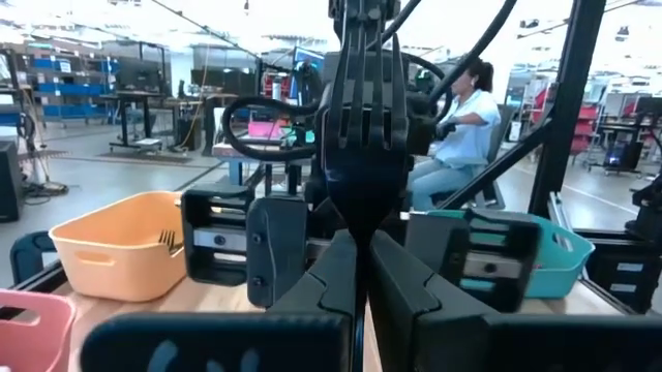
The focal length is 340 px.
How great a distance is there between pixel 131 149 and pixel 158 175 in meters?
1.627

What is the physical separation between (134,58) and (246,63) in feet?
5.481

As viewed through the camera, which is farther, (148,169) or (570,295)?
(148,169)

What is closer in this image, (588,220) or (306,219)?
(306,219)

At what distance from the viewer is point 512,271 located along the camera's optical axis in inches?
6.77

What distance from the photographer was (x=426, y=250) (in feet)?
0.511

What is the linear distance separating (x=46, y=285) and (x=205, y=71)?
17.458ft

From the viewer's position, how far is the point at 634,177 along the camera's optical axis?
5066mm

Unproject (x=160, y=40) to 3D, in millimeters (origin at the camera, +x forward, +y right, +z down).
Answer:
(5009, -2601, -2234)

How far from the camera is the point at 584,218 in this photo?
3.195 metres

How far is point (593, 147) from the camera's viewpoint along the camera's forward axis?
5.309 metres

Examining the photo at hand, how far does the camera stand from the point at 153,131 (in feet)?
18.267

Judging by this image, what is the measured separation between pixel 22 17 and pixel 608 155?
8.746m

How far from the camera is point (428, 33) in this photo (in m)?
4.441

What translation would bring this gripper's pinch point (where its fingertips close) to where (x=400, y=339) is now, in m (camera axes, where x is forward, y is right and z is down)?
(-0.042, 0.004, 0.011)

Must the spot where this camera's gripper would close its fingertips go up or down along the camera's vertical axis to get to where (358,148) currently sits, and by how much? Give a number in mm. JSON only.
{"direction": "up", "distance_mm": 32}

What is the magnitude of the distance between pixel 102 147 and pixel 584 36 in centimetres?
592.9

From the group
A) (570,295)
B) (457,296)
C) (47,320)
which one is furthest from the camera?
(570,295)

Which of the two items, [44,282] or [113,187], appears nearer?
[44,282]

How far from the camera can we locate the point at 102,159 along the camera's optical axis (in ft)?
15.038

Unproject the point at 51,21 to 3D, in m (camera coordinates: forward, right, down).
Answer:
(4.690, -3.987, -2.371)

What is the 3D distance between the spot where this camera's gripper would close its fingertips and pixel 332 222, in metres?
0.066

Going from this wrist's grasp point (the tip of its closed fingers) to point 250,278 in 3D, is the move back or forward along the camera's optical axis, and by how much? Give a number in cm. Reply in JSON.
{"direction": "forward", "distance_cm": 5.7}

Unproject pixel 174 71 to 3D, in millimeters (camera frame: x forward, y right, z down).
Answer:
(5192, -2479, -1826)

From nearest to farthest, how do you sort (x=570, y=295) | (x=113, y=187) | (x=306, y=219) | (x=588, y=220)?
1. (x=306, y=219)
2. (x=570, y=295)
3. (x=588, y=220)
4. (x=113, y=187)

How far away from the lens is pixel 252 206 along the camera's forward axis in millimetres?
161

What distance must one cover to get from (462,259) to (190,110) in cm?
588.9
